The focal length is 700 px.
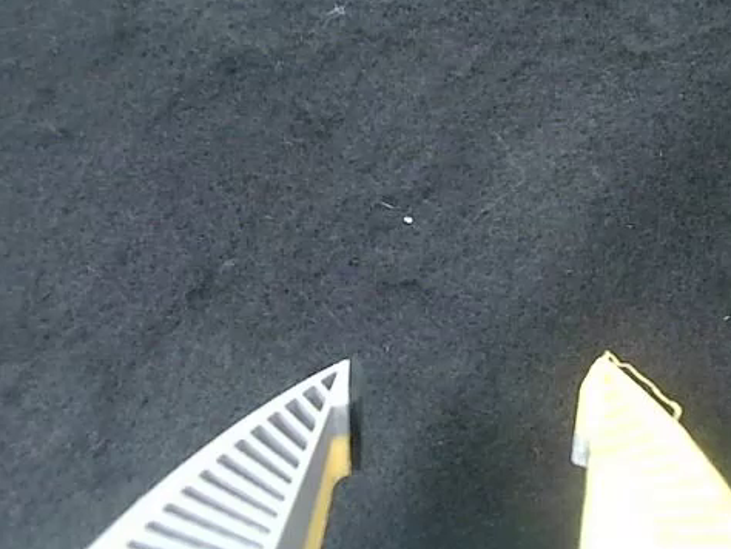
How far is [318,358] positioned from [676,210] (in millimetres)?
91

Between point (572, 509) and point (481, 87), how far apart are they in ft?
0.332

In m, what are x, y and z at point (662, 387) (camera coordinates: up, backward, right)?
(-0.025, -0.155, 0.066)

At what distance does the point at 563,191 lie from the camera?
167 millimetres

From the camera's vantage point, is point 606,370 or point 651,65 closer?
point 606,370

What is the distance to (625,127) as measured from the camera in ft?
0.555

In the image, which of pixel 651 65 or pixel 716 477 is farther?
pixel 651 65

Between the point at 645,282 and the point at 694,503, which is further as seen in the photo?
the point at 645,282

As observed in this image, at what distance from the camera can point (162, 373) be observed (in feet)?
0.536

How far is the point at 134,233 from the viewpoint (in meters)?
0.171

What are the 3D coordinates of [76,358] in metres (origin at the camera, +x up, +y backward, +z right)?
(-0.019, -0.165, -0.067)

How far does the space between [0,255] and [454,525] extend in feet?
0.404

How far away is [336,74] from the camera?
177 mm

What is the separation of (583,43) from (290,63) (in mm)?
74

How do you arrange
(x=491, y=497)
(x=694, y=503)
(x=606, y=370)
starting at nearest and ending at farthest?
(x=694, y=503) < (x=606, y=370) < (x=491, y=497)

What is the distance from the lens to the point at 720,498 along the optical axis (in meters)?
0.091

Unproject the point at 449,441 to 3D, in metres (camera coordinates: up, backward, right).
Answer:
(-0.037, -0.156, 0.019)

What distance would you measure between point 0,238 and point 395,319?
0.319 ft

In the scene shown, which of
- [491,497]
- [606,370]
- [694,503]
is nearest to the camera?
[694,503]

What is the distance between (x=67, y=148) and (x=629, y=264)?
0.139 m

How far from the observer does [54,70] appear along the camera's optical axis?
0.182m

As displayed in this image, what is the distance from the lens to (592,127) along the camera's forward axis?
17.0cm

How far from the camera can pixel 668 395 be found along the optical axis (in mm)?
155
